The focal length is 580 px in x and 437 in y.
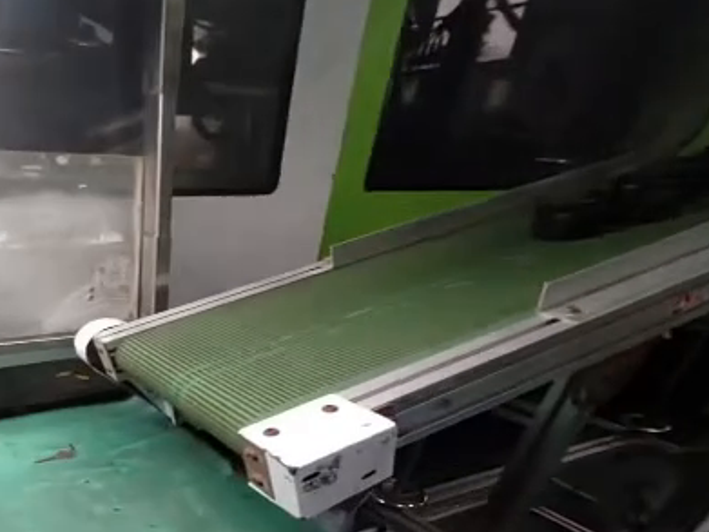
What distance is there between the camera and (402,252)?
2.819 ft

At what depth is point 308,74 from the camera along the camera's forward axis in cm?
94.6

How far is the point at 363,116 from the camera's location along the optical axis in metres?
1.07

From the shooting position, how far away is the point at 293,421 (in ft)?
1.48

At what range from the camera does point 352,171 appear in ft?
3.58

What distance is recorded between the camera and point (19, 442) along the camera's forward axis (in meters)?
0.66

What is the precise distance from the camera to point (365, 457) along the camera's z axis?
441 mm

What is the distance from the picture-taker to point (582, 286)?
68.1cm
